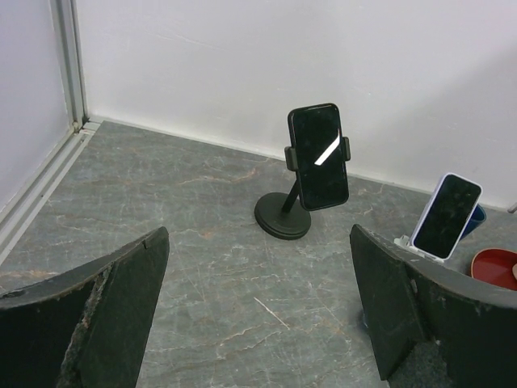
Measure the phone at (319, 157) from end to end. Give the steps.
Real size ~ 15.0 cm
Opposite edges: (311, 105), (327, 207)
Apparent size = sqrt((327 - 311)**2 + (207 - 105)**2) = 103 px
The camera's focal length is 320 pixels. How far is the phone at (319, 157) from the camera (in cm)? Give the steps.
Depth = focal length * real size / apparent size = 320 * 15.0 / 103 = 46.6 cm
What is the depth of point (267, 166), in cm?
72.6
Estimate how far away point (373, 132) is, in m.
0.754
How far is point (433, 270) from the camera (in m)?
0.092
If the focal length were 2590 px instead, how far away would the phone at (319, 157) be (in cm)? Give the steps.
Depth = focal length * real size / apparent size = 2590 * 15.0 / 103 = 377.2 cm
